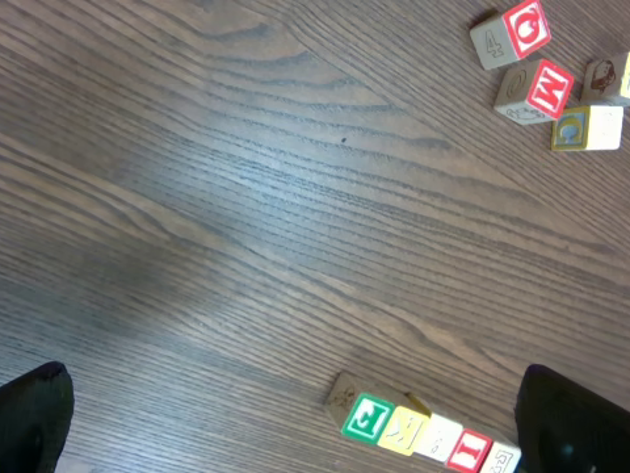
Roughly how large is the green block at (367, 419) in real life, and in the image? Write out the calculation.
Actual size ~ 2.9 cm
Edges: (358, 439), (378, 398)
Apparent size = sqrt((378 - 358)**2 + (439 - 398)**2) = 46 px
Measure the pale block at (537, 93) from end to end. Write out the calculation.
Actual size ~ 4.2 cm
Edges: (504, 78), (564, 106)
Apparent size = sqrt((564 - 504)**2 + (106 - 78)**2) = 66 px
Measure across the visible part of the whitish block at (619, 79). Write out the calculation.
Actual size ~ 3.5 cm
Edges: (618, 105), (620, 54)
Apparent size = sqrt((620 - 618)**2 + (105 - 54)**2) = 51 px
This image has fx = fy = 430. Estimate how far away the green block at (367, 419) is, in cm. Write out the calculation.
Distance = focal length * actual size / apparent size = 430 * 2.9 / 46 = 27.1 cm
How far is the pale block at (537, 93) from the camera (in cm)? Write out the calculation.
Distance = focal length * actual size / apparent size = 430 * 4.2 / 66 = 27.4 cm
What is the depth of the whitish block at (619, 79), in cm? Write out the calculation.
Distance = focal length * actual size / apparent size = 430 * 3.5 / 51 = 29.5 cm
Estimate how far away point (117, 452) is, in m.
0.258
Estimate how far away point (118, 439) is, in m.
0.257
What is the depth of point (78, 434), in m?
0.250
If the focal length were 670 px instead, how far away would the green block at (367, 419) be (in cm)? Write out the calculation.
Distance = focal length * actual size / apparent size = 670 * 2.9 / 46 = 42.2 cm
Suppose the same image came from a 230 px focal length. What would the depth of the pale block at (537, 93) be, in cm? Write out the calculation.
Distance = focal length * actual size / apparent size = 230 * 4.2 / 66 = 14.6 cm
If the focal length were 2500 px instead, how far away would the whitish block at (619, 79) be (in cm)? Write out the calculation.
Distance = focal length * actual size / apparent size = 2500 * 3.5 / 51 = 171.6 cm
